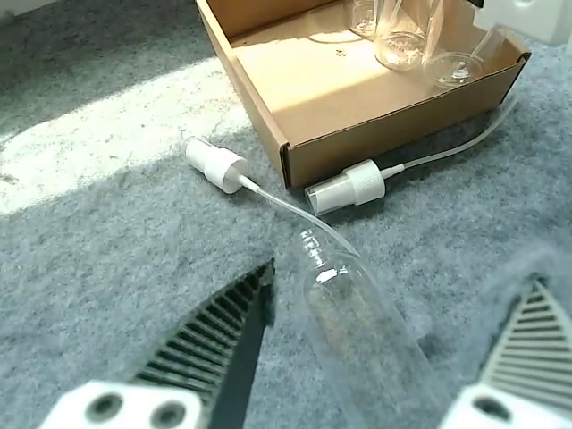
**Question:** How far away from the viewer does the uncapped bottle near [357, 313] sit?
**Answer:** roughly 20.7 centimetres

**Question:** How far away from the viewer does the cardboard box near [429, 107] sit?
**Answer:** roughly 22.8 centimetres

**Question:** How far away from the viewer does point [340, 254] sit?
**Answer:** roughly 22.3 centimetres

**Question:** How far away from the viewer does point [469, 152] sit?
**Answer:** roughly 24.8 centimetres

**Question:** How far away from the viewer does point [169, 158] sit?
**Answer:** roughly 26.6 centimetres

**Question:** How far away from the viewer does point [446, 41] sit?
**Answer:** roughly 28.2 centimetres

